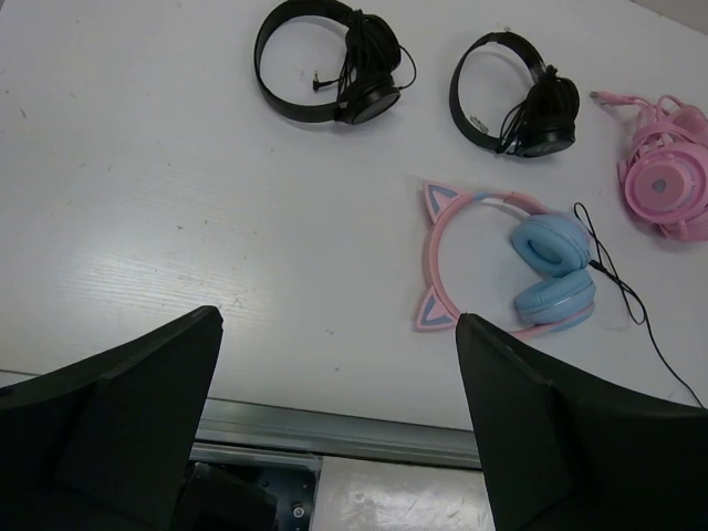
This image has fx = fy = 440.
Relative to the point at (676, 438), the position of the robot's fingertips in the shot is higher.
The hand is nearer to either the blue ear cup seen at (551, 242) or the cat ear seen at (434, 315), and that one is the cat ear.
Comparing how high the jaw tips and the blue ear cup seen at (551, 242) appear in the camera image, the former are lower.
